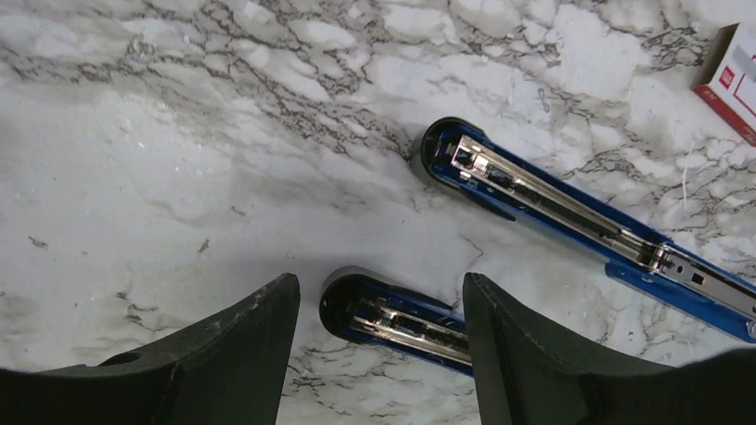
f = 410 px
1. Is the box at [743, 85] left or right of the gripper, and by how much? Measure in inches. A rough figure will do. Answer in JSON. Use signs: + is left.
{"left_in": -8}
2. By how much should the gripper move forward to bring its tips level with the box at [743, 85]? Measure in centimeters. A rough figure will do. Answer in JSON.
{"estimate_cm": 13}
